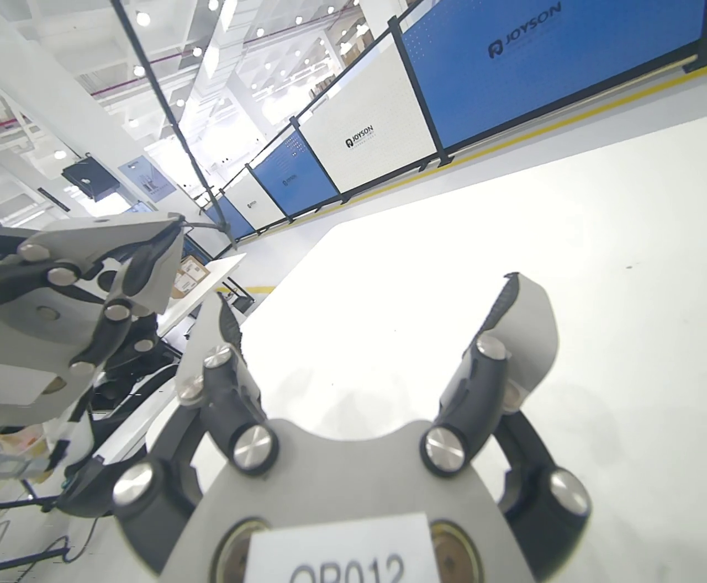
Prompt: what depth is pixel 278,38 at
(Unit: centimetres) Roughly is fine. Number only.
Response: 529

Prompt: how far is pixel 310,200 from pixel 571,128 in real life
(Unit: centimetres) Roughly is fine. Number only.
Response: 288

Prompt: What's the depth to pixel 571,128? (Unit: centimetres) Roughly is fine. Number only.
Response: 160

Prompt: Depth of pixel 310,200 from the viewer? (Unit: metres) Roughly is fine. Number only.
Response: 3.63

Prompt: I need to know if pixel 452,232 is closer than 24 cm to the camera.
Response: no

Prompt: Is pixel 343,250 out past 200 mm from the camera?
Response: yes

